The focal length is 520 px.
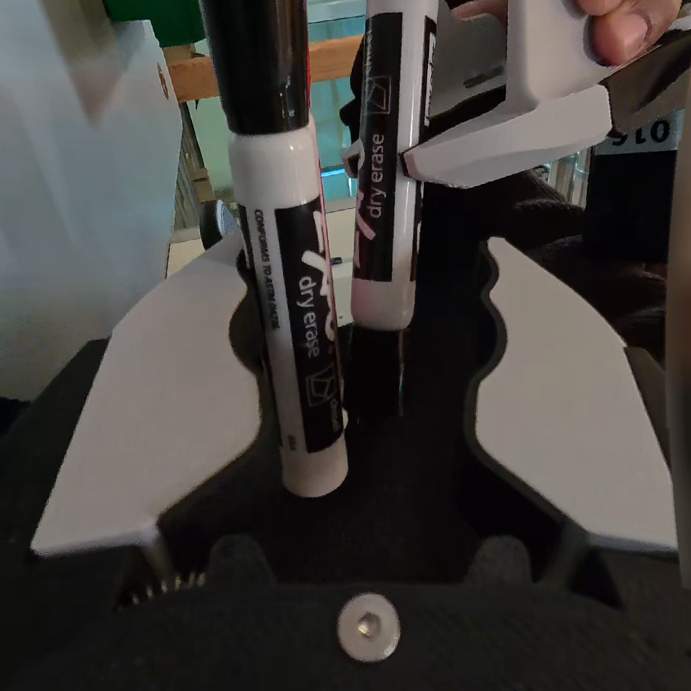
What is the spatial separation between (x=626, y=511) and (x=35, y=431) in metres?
0.08

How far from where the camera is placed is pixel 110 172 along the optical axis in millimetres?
262

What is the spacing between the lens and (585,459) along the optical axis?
72mm

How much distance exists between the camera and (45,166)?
0.601 feet

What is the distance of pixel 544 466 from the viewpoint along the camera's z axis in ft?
0.23

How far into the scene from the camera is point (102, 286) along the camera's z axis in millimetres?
219

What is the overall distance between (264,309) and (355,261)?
0.03 metres

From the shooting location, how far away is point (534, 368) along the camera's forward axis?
8.5 cm

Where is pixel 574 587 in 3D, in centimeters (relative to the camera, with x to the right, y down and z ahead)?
(2.9, 2.9, 6.8)

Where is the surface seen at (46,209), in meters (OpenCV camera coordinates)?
(-0.101, -0.048, 0.179)

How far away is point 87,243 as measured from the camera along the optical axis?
210mm

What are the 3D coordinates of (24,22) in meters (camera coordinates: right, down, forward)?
(-0.120, -0.123, 0.188)

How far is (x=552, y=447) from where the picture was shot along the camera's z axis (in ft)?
0.24

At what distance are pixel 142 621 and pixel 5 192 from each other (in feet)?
0.47

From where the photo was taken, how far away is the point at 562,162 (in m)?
2.68

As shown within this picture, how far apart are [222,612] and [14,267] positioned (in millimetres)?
133
